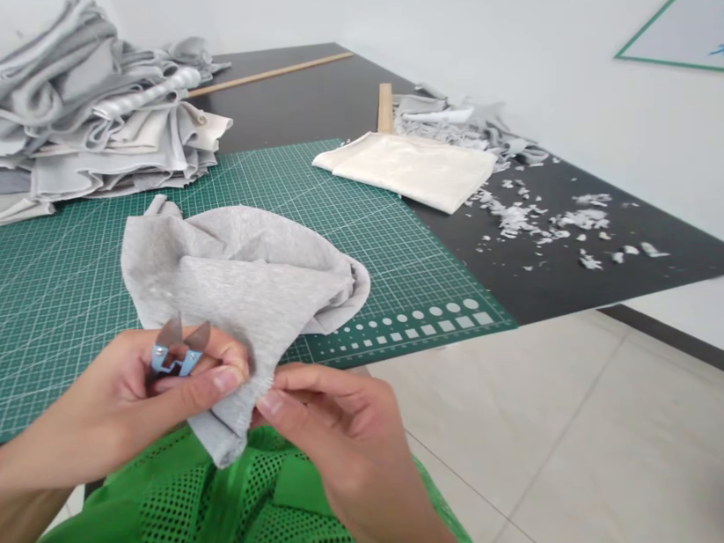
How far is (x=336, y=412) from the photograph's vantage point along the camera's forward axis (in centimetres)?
18.3

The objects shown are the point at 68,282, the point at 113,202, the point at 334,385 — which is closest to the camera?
the point at 334,385

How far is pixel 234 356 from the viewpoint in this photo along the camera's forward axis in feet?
0.459

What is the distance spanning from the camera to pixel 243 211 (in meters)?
0.282

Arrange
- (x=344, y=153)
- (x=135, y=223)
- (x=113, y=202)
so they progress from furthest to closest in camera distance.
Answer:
(x=344, y=153) → (x=113, y=202) → (x=135, y=223)

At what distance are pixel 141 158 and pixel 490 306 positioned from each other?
0.458 meters

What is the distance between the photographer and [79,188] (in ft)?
0.879

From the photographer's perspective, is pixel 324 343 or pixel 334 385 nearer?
pixel 334 385

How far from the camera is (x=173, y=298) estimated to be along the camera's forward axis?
0.744 ft

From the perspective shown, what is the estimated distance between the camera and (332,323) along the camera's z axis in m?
0.251

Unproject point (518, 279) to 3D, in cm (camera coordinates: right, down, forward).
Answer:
(15.4, 0.9, 34.1)

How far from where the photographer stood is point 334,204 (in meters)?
0.363

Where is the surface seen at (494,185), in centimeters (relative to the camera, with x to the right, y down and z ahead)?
(17.8, -16.4, 43.8)

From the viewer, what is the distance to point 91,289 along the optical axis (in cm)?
22.9

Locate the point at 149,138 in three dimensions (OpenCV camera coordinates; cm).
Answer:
(-25.3, -21.6, 25.7)

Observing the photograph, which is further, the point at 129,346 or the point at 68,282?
the point at 68,282

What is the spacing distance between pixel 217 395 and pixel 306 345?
4.84 inches

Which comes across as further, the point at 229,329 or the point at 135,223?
the point at 135,223

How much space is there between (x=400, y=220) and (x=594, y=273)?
20.4cm

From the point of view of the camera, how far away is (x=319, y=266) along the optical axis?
0.289m

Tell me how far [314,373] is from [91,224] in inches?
14.95

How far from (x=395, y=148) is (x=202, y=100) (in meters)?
0.657

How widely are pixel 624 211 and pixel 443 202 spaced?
8.89 inches
